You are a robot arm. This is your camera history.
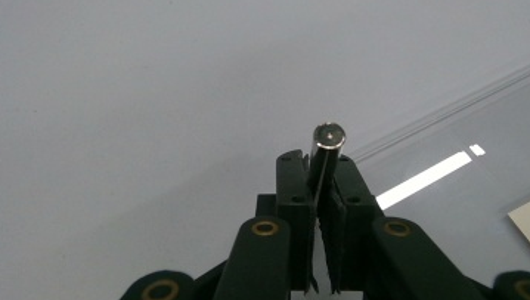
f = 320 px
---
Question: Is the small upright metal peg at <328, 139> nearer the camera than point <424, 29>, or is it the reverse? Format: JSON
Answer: {"answer": "small upright metal peg at <328, 139>"}

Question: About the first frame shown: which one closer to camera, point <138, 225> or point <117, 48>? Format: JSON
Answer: {"answer": "point <138, 225>"}

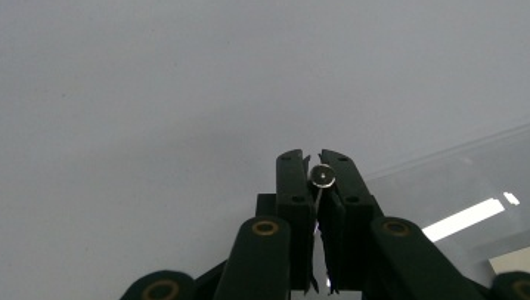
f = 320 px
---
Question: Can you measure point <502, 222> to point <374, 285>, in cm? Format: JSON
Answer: {"answer_cm": 12.0}

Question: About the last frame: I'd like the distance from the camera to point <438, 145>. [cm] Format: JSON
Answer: {"answer_cm": 16.6}

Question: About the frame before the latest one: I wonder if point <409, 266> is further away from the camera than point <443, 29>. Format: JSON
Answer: {"answer": false}

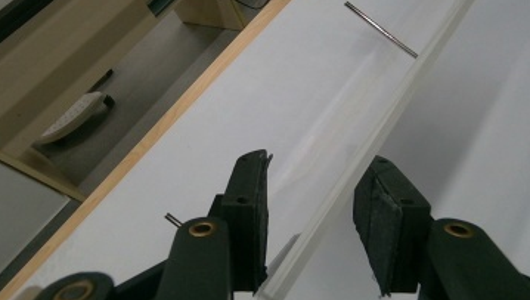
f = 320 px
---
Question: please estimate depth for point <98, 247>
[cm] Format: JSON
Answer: {"answer_cm": 37.3}

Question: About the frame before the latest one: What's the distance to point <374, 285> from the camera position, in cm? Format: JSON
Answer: {"answer_cm": 7.1}

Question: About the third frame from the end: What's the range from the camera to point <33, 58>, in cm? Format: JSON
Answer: {"answer_cm": 17.8}

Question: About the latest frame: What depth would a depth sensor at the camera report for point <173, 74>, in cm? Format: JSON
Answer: {"answer_cm": 175.3}

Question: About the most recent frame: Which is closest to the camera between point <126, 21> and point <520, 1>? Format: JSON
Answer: {"answer": "point <520, 1>"}

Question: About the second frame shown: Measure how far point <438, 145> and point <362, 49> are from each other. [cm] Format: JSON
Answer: {"answer_cm": 7.1}

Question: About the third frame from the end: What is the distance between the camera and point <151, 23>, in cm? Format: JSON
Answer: {"answer_cm": 20.3}

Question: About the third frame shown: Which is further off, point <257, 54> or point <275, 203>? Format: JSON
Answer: {"answer": "point <257, 54>"}

